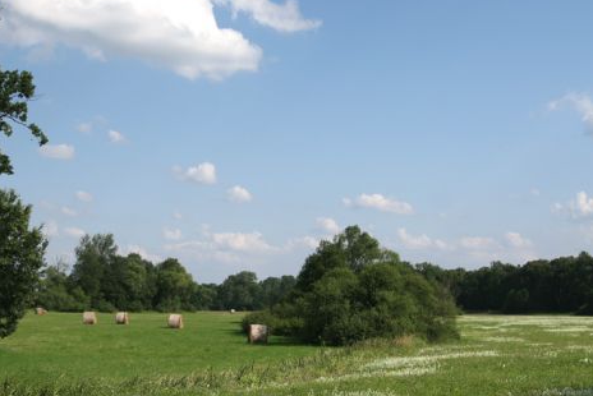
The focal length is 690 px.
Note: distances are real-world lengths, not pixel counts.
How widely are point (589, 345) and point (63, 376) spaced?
26.6m

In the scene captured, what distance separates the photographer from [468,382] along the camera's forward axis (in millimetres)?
19273

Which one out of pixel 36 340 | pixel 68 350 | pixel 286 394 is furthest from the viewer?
pixel 36 340

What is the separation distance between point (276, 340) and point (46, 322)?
32540 millimetres

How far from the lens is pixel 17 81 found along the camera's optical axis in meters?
38.1

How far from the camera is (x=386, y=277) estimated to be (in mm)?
47141

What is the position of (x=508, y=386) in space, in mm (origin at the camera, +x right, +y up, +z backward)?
(5554, -4946, -18203)

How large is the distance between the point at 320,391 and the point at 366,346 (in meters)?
21.5

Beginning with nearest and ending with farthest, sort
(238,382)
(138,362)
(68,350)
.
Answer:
(238,382) → (138,362) → (68,350)

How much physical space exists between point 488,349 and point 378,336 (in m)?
10.7

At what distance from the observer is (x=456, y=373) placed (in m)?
22.0

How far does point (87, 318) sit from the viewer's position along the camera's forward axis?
7477cm

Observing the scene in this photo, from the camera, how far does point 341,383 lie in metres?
20.3

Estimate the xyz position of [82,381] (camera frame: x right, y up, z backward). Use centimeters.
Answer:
(-631, -540, -2049)

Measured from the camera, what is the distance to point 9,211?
131 feet

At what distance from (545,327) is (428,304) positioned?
2467 cm

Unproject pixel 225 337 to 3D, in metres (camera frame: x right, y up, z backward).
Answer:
(-5.52, -10.90, -54.06)

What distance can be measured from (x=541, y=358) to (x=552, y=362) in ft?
7.13

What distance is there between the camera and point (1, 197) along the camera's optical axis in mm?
40418

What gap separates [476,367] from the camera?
24.1 m

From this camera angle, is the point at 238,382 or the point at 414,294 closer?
the point at 238,382

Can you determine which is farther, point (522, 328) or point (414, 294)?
point (522, 328)
